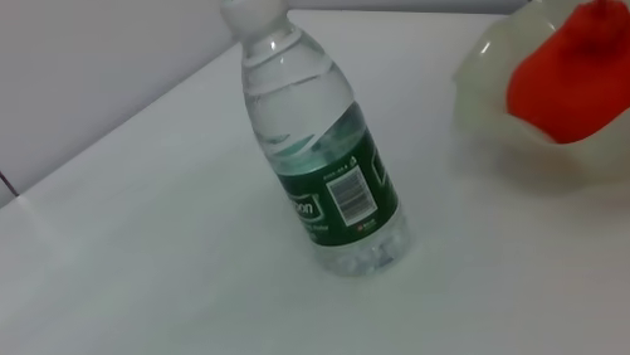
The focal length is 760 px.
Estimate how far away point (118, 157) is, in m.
0.833
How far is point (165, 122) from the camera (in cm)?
85.7
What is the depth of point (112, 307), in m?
0.580
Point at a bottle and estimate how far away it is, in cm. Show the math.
Location: (307, 122)
Endpoints: (262, 148), (358, 104)
Size in the image = √((358 − 262)² + (148 − 104)²) = 106 px
Real size ≈ 5.8 cm
Distance = focal length × real size ÷ size in the image = 760 × 5.8 ÷ 106 = 41.6 cm
